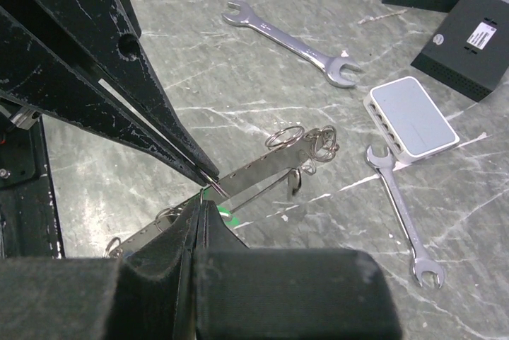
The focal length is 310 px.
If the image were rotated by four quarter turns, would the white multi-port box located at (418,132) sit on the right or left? right
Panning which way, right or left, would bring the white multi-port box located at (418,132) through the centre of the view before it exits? right
